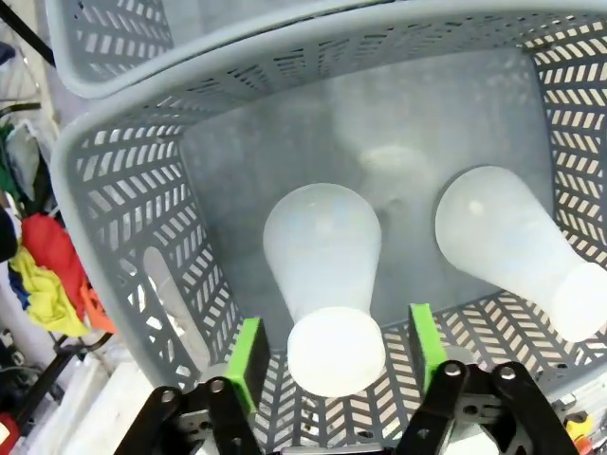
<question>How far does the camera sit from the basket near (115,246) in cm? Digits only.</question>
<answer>14.7</answer>
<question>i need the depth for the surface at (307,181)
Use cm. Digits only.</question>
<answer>24.1</answer>
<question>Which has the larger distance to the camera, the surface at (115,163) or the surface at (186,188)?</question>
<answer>surface at (186,188)</answer>
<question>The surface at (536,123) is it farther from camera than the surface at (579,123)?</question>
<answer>Yes</answer>
